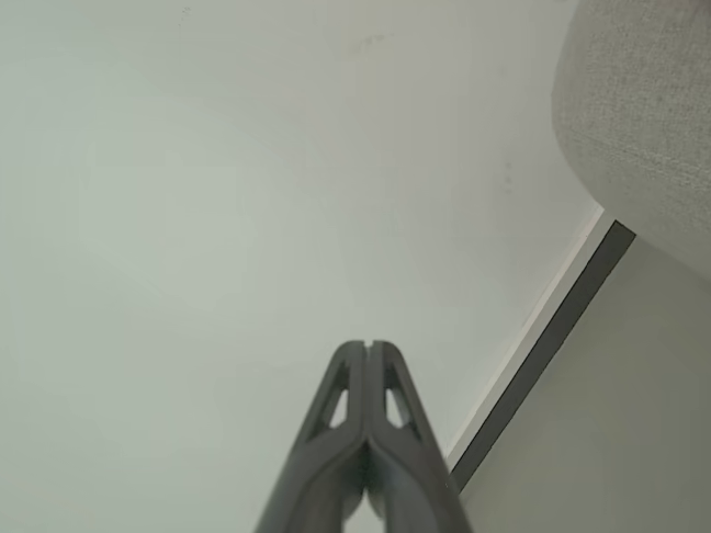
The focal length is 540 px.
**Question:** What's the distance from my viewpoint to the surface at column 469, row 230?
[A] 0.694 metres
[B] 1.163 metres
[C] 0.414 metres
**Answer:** A

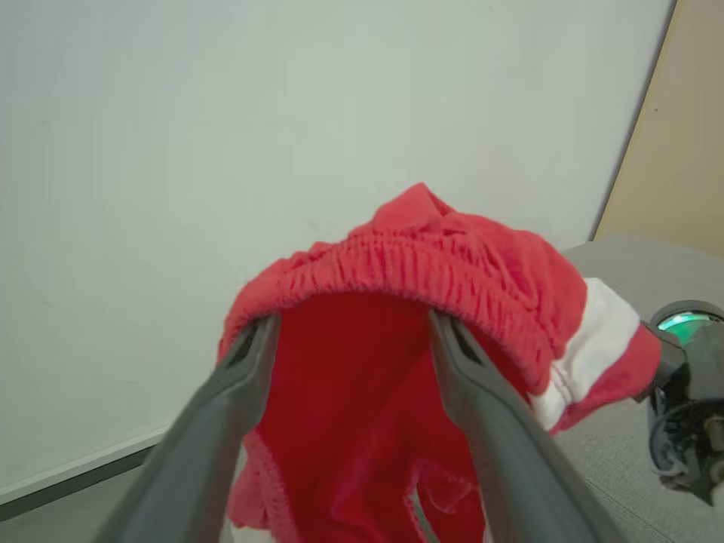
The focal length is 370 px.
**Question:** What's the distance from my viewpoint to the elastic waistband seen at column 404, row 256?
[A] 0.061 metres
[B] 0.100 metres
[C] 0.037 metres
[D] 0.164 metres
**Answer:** B

